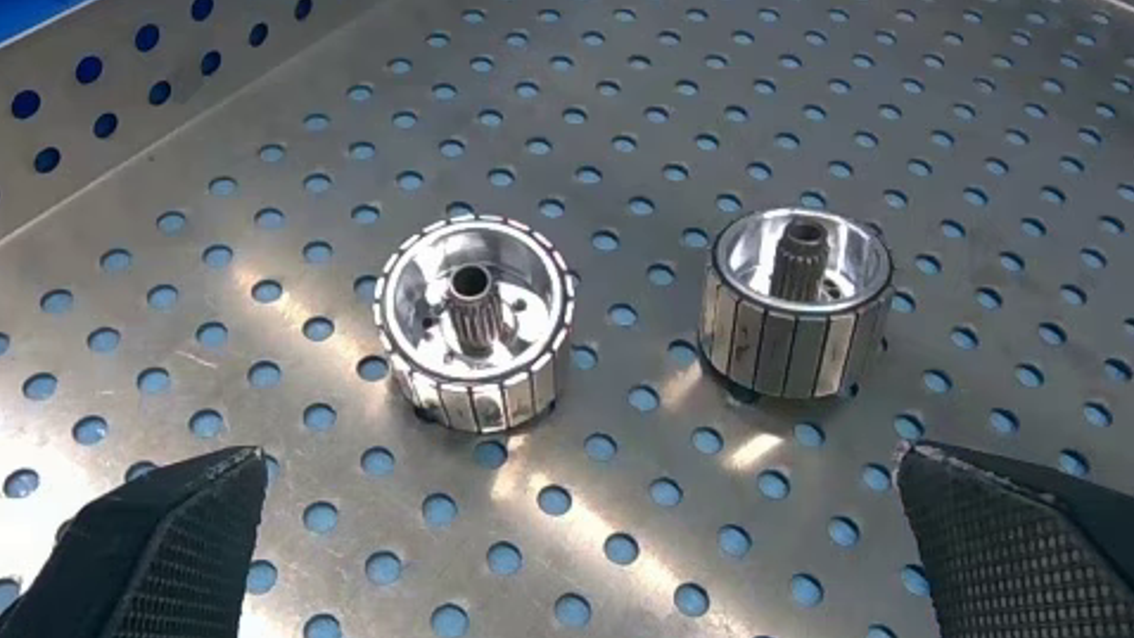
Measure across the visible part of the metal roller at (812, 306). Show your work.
True span ≈ 3.5 cm
Edges: (706, 288), (884, 318)
Apparent span = √((884 - 706)² + (318 - 288)²) = 181 px
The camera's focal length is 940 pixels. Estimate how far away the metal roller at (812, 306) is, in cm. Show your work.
Depth = focal length × true span / apparent span = 940 × 3.5 / 181 = 18.2 cm
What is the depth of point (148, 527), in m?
0.07
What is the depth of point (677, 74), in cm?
26.9
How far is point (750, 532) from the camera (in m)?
0.18
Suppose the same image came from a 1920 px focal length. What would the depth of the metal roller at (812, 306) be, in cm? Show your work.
Depth = focal length × true span / apparent span = 1920 × 3.5 / 181 = 37.1 cm
